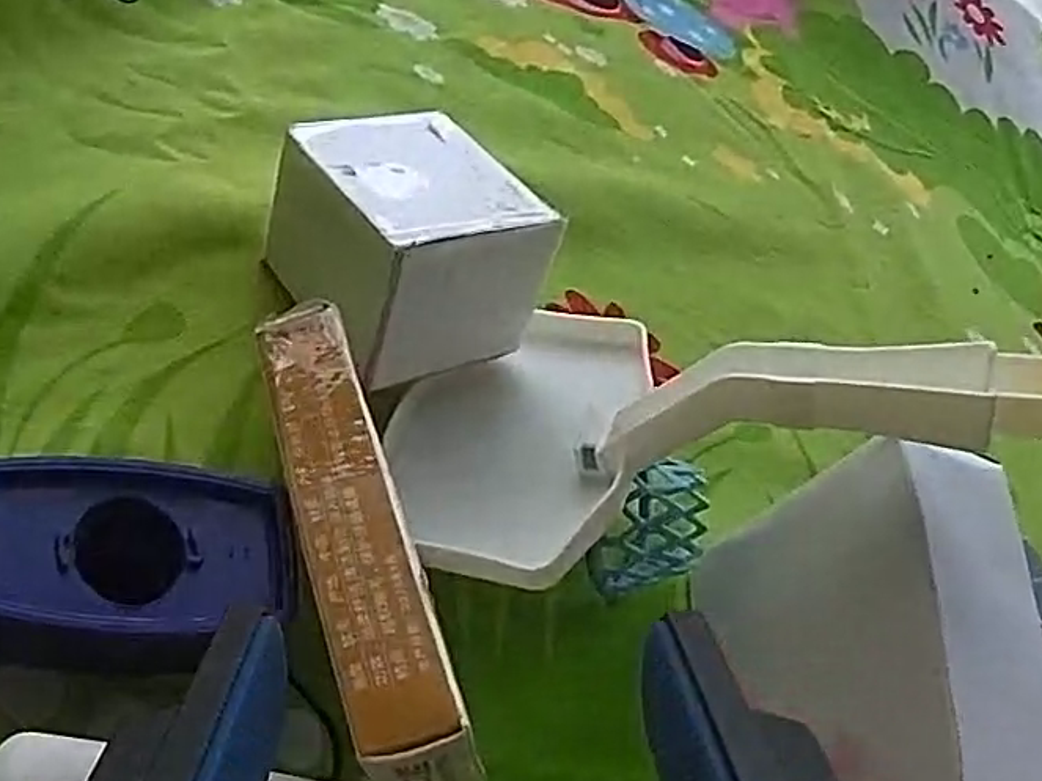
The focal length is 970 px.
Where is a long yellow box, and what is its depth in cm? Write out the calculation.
Location: (374, 549)
Endpoints: (304, 574), (412, 540)
Apparent size = √((412 − 304)² + (574 − 540)²) = 113 px
Real size ≈ 1.6 cm
Distance = focal length × real size / apparent size = 970 × 1.6 / 113 = 13.7 cm
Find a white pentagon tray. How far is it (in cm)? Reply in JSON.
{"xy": [508, 470], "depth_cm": 18.0}
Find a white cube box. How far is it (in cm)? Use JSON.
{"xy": [414, 234], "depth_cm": 16.9}
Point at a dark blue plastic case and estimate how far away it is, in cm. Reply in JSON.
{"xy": [123, 564], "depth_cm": 13.3}
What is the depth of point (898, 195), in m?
0.377
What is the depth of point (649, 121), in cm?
31.7
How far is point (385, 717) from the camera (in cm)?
12.0
